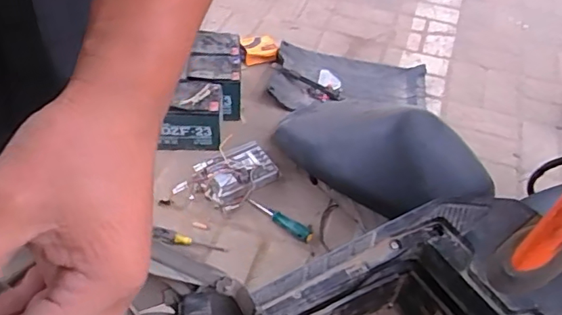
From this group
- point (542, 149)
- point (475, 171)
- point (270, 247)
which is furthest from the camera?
point (542, 149)

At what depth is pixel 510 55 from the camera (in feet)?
4.597

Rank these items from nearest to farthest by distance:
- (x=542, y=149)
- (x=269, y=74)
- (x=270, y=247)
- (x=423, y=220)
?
(x=423, y=220) < (x=270, y=247) < (x=542, y=149) < (x=269, y=74)

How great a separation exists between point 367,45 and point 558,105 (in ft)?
1.606

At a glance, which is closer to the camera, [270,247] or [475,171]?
[475,171]

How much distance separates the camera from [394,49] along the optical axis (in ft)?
4.674

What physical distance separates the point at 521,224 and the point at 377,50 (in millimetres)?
826

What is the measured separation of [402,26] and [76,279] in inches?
55.67

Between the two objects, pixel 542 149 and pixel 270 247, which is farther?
pixel 542 149

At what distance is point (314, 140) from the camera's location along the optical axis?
3.438ft

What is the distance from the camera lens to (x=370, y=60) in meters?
1.365

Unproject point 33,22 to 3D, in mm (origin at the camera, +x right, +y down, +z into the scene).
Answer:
(-190, -104, 403)

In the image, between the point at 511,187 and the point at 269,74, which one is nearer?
the point at 511,187

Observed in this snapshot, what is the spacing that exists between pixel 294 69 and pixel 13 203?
119.1cm

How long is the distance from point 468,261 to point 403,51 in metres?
0.871

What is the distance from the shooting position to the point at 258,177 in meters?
1.100

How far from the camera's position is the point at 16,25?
39.6 cm

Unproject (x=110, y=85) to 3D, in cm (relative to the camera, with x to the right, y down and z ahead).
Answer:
(-7.1, -3.0, 21.7)

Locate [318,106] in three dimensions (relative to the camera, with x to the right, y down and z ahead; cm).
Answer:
(8.8, -12.0, 123.3)

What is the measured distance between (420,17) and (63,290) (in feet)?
4.820

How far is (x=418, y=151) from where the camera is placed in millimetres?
900

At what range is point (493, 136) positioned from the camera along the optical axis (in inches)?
46.80

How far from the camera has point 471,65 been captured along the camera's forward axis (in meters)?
1.330
